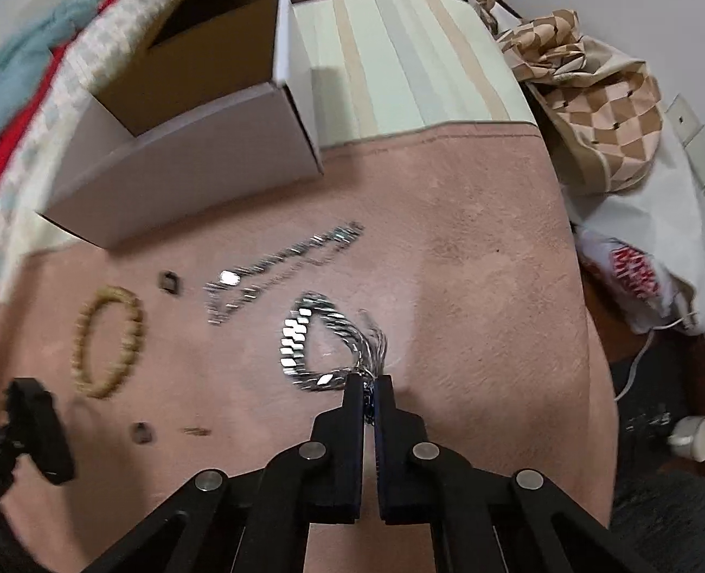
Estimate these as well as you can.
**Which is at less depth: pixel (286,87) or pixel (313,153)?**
Pixel (286,87)

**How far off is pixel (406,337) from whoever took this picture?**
~149 millimetres

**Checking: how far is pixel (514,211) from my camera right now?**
~159 millimetres

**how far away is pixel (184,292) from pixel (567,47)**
~705 millimetres

